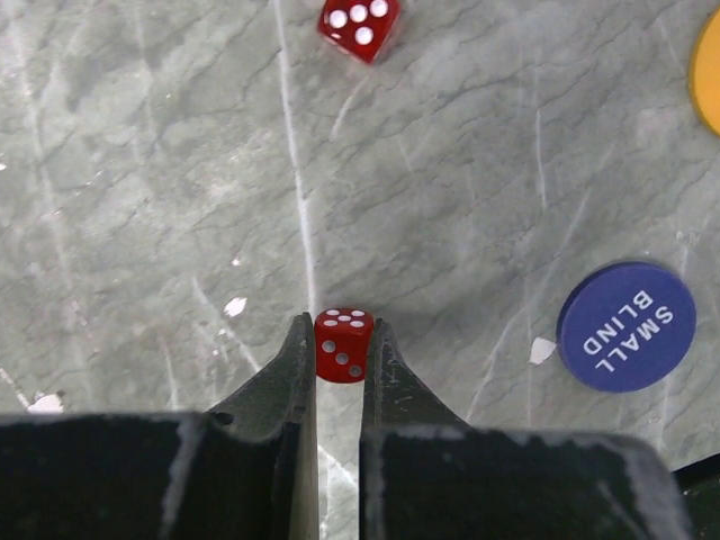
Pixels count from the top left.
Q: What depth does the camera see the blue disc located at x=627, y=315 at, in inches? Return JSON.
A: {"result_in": 6.5}
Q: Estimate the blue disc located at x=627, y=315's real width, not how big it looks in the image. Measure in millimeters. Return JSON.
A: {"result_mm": 47}
